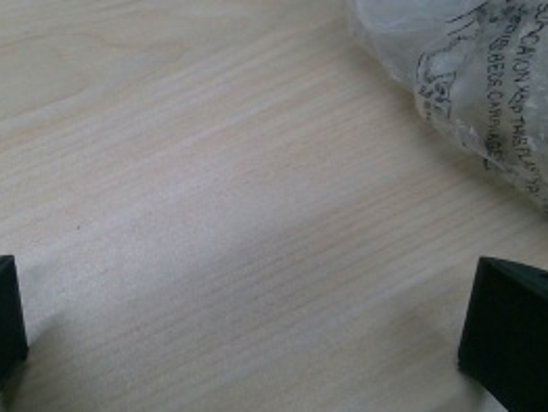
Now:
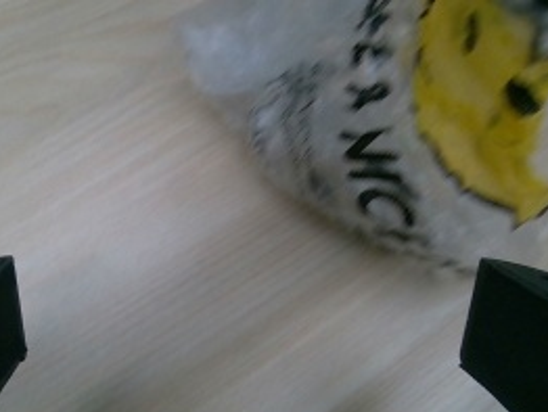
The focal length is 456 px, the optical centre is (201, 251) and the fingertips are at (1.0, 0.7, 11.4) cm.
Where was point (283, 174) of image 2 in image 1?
[469, 127]
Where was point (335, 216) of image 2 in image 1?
[528, 184]
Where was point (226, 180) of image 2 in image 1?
[377, 138]
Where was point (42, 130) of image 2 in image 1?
[164, 67]
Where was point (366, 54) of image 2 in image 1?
out of view
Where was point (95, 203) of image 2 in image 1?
[223, 148]
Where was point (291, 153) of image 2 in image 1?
[490, 98]
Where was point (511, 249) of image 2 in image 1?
out of view
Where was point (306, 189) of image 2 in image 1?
[497, 146]
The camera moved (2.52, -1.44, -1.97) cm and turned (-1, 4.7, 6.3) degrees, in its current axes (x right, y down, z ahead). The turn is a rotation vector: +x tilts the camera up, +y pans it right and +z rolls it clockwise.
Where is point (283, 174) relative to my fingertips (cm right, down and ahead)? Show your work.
Same point in image 1: (469, 127)
Lens distortion: small
Without the rotation = (469, 127) rotated by (1, -4.7, -6.3) degrees = (407, 98)
Disparity in x = 407 - 283 = 124 px
Pixels from centre = 407 - 201 = 206 px
Depth = (focal length × move right - pixels from centre × move ahead) / disparity = (456 × 2.52 - 206 × (-1.97)) / 124 = (1149.12 - (-405.82)) / 124 = 1554.94 / 124 = 12.5 cm
Right of the camera = (x - centre x) × depth / focal length = (283 - 201) × 12.5 / 456 = 2.2 cm
Down from the camera = (y - centre y) × depth / focal length = (174 - 251) × 12.5 / 456 = -2.1 cm
From the fingertips = (right, down, depth) - fingertips = (2.2, -2.1, 12.5) - (1.0, 0.7, 11.4) = (1.2, -2.8, 1.1) cm
Would the fingertips close on that exact spot? no
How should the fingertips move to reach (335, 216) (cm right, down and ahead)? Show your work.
Same point in image 1: (528, 184)
Lens distortion: small
Without the rotation = (528, 184) rotated by (1, -4.7, -6.3) degrees = (466, 148)
Disparity in x = 466 - 335 = 131 px
Pixels from centre = 466 - 201 = 265 px
Depth = (focal length × move right - pixels from centre × move ahead) / disparity = (456 × 2.52 - 265 × (-1.97)) / 131 = (1149.12 - (-522.05)) / 131 = 1671.17 / 131 = 12.8 cm
Right of the camera = (x - centre x) × depth / focal length = (335 - 201) × 12.8 / 456 = 3.8 cm
Down from the camera = (y - centre y) × depth / focal length = (216 - 251) × 12.8 / 456 = -1.0 cm
From the fingertips = (right, down, depth) - fingertips = (3.8, -1.0, 12.8) - (1.0, 0.7, 11.4) = (2.8, -1.7, 1.4) cm
Would the fingertips close on that exact spot? no
